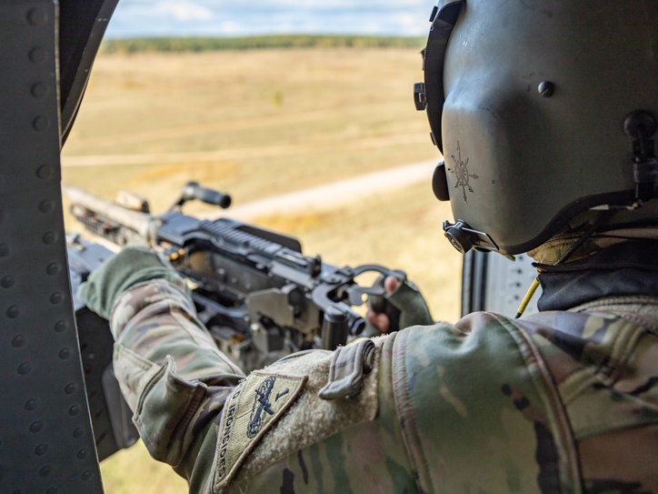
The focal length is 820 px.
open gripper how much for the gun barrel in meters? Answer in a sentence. For the gun barrel, the width is 0.03 m.
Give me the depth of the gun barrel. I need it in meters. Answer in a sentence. The gun barrel lies at roughly 1.59 m from the camera.
